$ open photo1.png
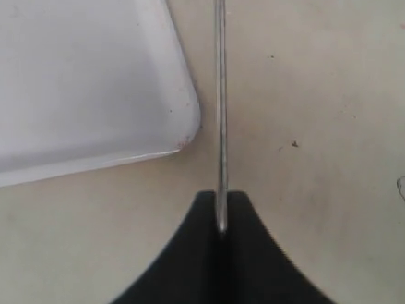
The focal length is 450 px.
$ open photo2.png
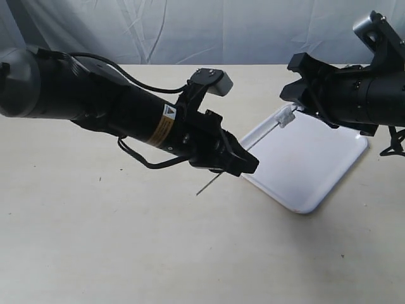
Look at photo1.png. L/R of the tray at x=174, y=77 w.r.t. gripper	left
